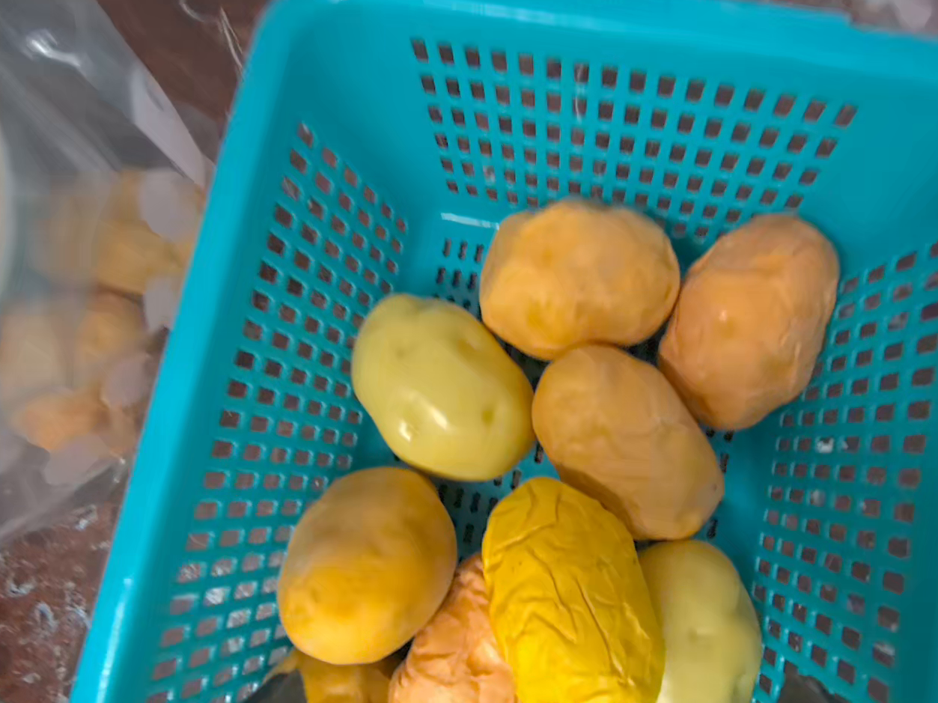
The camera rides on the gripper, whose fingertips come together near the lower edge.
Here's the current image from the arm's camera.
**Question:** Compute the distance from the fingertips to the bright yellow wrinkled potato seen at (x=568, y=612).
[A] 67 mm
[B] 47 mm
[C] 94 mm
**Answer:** A

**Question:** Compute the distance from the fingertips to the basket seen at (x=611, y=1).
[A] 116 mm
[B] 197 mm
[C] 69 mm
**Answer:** B

